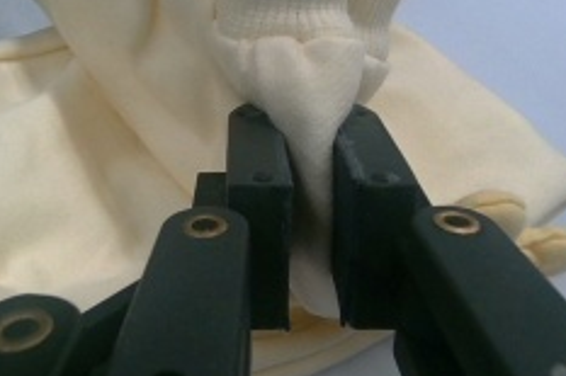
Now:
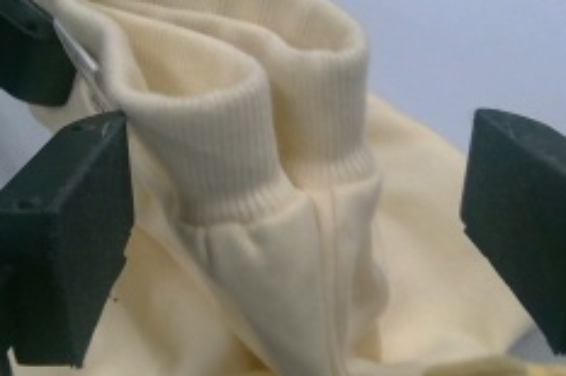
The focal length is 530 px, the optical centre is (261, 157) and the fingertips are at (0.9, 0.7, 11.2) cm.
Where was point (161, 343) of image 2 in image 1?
[119, 217]
